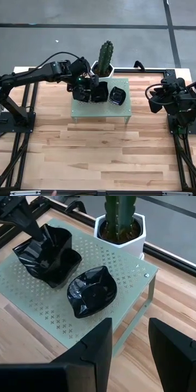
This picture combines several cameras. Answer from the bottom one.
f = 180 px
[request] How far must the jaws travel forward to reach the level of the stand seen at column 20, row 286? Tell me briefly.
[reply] 26.1 cm.
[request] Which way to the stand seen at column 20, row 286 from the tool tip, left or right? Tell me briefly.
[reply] Looks like left.
